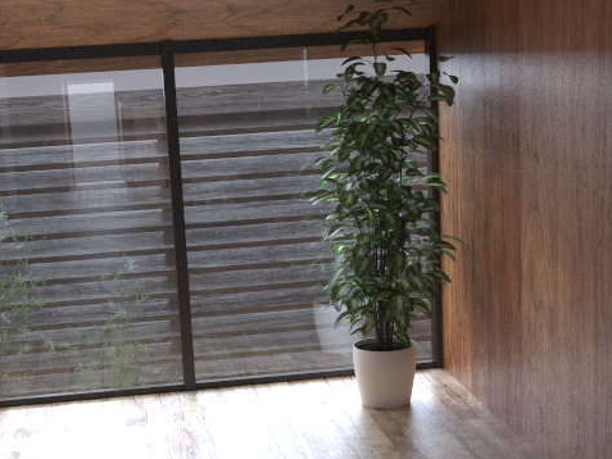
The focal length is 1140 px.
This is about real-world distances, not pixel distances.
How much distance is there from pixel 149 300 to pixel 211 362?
1.32 feet

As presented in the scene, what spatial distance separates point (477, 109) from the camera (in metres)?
4.58

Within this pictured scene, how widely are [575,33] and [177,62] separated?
192 cm

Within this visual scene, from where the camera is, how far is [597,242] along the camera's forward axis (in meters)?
3.55

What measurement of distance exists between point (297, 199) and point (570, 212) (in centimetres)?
164

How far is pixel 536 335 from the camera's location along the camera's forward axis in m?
4.10

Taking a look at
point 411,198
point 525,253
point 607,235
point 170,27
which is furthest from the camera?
point 170,27

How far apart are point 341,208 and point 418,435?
3.07 ft

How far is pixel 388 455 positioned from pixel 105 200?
1.71 m

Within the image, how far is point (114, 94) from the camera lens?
16.1 ft

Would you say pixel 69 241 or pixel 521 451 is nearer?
pixel 521 451

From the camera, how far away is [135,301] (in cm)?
505

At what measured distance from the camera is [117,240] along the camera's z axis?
16.4ft

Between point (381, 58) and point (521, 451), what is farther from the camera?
point (381, 58)

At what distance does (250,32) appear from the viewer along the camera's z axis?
4919mm

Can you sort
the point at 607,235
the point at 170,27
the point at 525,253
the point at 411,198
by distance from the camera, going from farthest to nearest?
the point at 170,27 → the point at 411,198 → the point at 525,253 → the point at 607,235

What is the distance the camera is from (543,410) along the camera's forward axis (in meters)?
4.09

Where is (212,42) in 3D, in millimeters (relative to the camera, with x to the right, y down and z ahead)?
(-404, -800, 4923)

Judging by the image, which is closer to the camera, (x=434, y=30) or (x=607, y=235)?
(x=607, y=235)

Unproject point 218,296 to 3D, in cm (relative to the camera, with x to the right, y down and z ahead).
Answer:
(-39, 30, 511)

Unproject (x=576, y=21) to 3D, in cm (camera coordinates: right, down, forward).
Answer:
(84, -64, 360)

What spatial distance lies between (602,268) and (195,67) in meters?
2.15

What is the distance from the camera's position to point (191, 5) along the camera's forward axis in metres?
4.67
